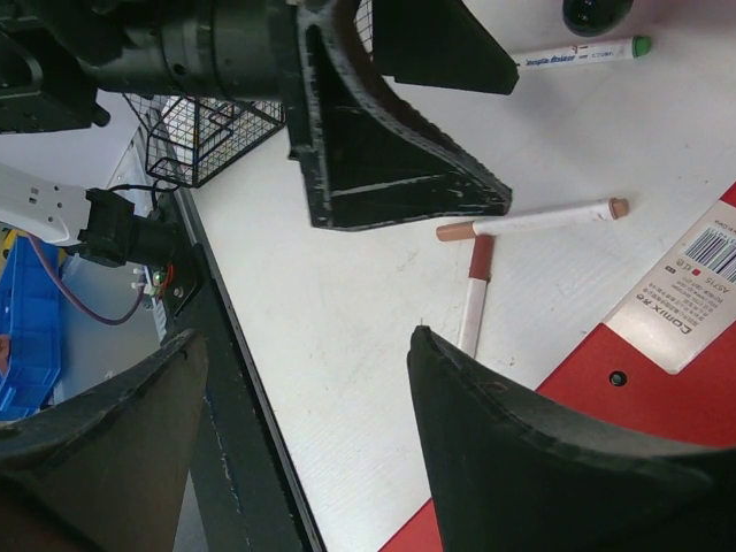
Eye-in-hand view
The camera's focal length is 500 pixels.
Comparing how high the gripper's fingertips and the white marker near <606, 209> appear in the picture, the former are lower.
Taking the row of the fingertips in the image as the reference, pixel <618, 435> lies below it.
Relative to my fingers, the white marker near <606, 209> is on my right.
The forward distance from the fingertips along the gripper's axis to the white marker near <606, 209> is 132 mm.
